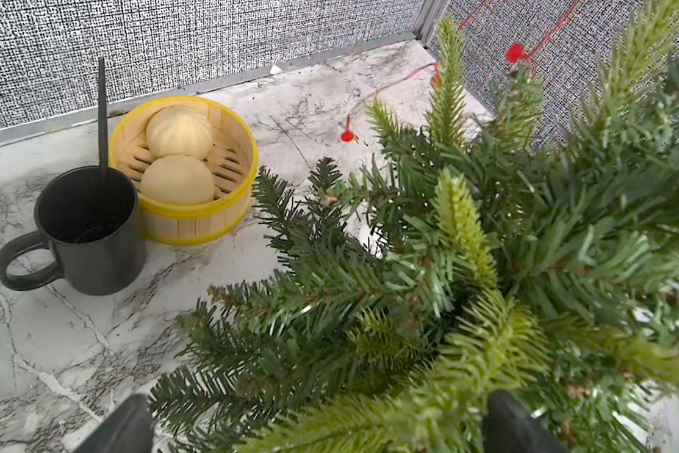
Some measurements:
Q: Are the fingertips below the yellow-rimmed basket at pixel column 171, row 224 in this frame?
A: Yes.
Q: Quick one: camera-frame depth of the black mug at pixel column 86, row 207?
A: 389 millimetres.
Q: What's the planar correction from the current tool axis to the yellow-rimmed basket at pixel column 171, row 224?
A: Left by 142 millimetres and down by 143 millimetres.
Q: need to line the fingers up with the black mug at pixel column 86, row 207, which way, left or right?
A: Left.
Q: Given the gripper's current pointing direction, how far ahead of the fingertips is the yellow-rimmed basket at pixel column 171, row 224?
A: 298 millimetres.
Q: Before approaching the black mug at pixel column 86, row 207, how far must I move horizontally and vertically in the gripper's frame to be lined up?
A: Left by 212 millimetres and down by 109 millimetres.
